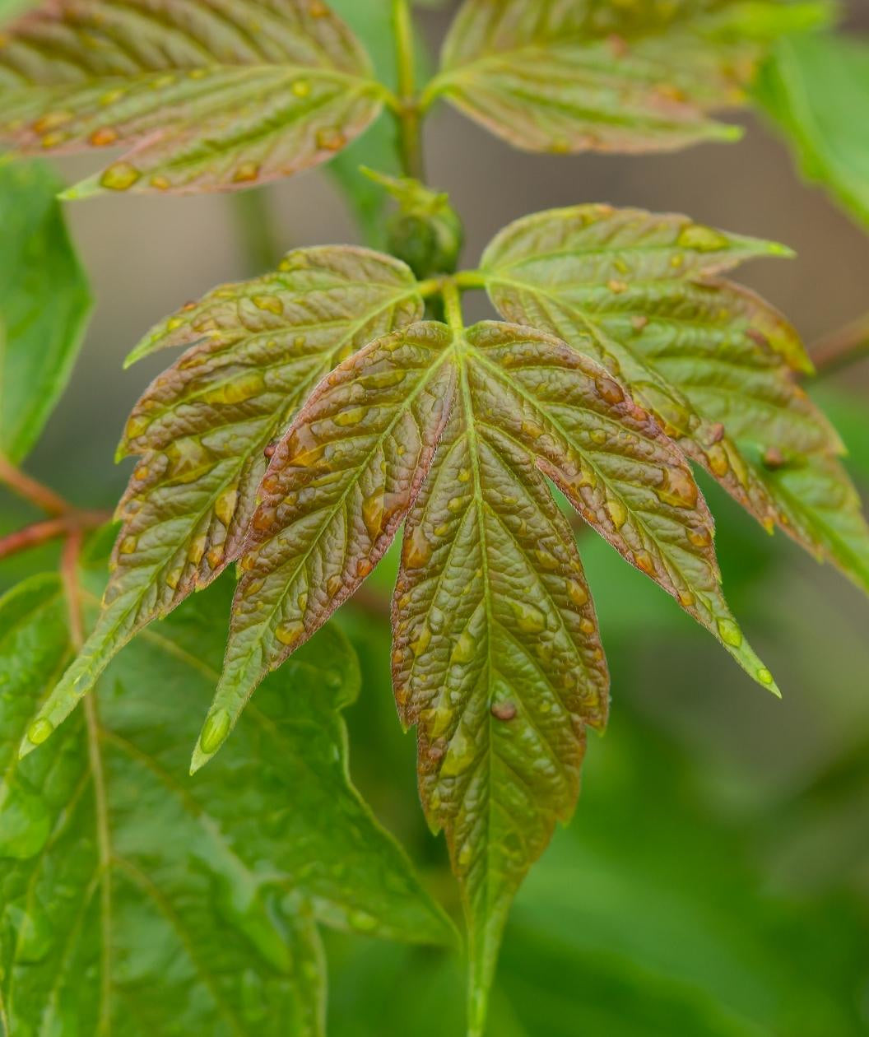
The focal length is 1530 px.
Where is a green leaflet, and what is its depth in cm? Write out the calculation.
Pixel: (227, 429)
Endpoints: (24, 748), (347, 246)
Apparent span = √((347 − 24)² + (748 − 246)²) = 597 px
True span ≈ 4.8 cm
Depth = focal length × true span / apparent span = 1530 × 4.8 / 597 = 12.3 cm
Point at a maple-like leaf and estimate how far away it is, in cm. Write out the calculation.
Pixel: (473, 569)
Endpoints: (457, 325), (478, 1025)
Apparent span = √((478 − 457)² + (1025 − 325)²) = 700 px
True span ≈ 5.6 cm
Depth = focal length × true span / apparent span = 1530 × 5.6 / 700 = 12.2 cm
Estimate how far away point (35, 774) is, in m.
0.136
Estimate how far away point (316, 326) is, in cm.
12.9
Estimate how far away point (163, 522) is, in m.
0.122
